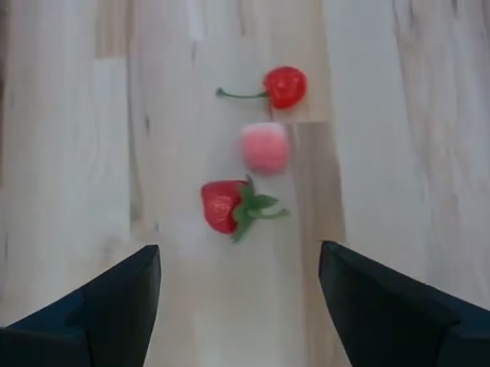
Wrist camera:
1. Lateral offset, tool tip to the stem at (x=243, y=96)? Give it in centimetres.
right: 1.4 centimetres
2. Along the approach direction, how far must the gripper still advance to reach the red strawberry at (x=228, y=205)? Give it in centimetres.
about 7.8 centimetres
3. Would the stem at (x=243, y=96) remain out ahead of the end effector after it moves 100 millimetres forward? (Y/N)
Y
